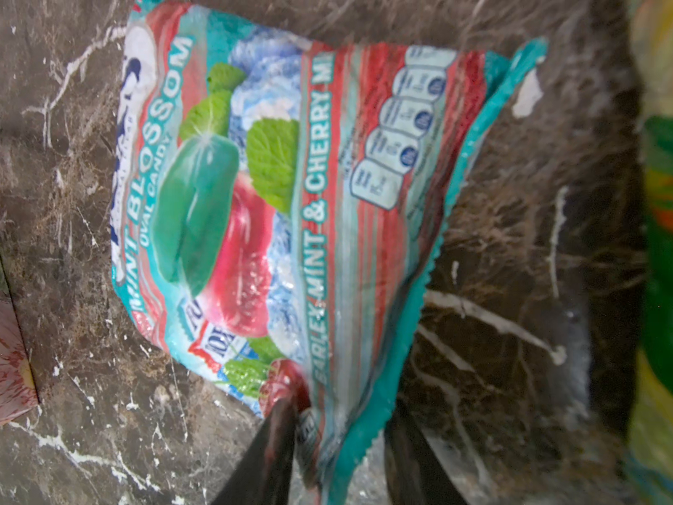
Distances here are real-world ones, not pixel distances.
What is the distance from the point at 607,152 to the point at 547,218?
0.02 meters

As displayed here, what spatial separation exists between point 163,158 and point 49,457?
335 millimetres

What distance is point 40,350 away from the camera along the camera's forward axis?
0.818ft

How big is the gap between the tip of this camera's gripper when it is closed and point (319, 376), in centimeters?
2.5

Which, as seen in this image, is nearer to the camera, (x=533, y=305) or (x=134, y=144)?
(x=533, y=305)

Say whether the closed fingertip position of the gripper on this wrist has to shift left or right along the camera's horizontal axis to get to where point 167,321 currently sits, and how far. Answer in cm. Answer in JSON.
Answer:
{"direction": "left", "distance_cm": 6.1}

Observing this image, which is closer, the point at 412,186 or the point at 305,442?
the point at 412,186

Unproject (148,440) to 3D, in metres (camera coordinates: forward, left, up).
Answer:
(0.180, 0.118, -0.111)

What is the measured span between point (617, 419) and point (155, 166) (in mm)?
150

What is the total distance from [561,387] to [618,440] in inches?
0.65

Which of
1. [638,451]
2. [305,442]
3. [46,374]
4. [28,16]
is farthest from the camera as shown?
[46,374]

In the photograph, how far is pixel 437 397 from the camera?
94mm

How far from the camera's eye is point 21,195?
238 mm

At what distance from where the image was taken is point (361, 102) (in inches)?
2.64

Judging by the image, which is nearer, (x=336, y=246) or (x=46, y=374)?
(x=336, y=246)

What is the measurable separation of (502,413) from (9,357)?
377 mm

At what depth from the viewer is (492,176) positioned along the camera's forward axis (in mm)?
81

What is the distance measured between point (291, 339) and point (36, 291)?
28.9cm

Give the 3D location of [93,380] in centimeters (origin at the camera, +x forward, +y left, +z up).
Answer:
(20.7, 17.6, -8.6)

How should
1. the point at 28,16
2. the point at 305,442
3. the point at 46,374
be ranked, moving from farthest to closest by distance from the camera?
1. the point at 46,374
2. the point at 28,16
3. the point at 305,442

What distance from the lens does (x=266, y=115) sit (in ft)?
0.25

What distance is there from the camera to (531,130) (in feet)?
0.25

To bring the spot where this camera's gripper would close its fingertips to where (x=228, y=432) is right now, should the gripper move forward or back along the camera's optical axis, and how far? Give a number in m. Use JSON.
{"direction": "forward", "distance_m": 0.049}

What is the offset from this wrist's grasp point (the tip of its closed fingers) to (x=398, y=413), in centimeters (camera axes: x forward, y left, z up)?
(-1.2, -1.8, 0.6)

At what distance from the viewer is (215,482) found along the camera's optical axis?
15.3 centimetres

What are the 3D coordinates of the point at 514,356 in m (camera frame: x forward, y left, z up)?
(0.083, -0.052, -0.028)

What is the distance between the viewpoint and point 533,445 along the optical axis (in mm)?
83
